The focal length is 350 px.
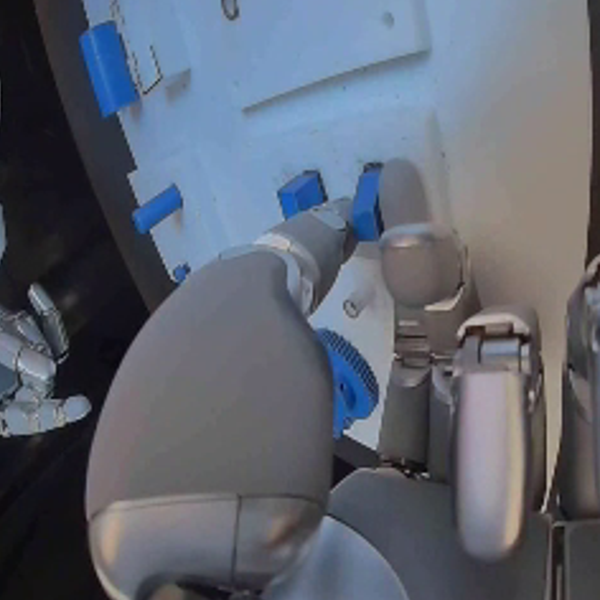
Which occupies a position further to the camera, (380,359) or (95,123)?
(95,123)

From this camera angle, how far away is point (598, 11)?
58mm

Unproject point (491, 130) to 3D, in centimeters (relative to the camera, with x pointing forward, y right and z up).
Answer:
(9.9, 6.3, 4.6)

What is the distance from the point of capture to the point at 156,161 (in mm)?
283

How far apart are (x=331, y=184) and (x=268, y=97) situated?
1.78 inches

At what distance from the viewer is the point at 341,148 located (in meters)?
0.139

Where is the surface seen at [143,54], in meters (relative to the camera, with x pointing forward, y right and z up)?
(0.193, -0.106, 0.122)

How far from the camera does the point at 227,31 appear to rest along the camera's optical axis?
0.150m

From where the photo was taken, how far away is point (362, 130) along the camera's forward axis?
128mm

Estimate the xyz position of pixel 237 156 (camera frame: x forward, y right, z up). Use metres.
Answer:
(0.205, -0.040, 0.069)

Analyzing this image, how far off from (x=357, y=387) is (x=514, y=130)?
0.516 feet

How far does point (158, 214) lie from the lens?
254 mm

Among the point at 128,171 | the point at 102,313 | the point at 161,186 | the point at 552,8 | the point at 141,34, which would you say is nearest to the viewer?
the point at 552,8

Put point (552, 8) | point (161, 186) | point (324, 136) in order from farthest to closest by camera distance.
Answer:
point (161, 186), point (324, 136), point (552, 8)

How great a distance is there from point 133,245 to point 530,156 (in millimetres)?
556

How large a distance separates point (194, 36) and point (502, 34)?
169 millimetres

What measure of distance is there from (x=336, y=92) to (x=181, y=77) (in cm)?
12.8

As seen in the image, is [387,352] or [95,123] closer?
[387,352]

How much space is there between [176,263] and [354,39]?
0.276 meters

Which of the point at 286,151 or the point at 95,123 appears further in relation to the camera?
the point at 95,123

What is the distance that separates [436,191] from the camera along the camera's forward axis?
0.121 m

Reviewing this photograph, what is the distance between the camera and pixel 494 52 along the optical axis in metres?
0.085

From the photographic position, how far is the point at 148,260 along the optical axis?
1.633ft
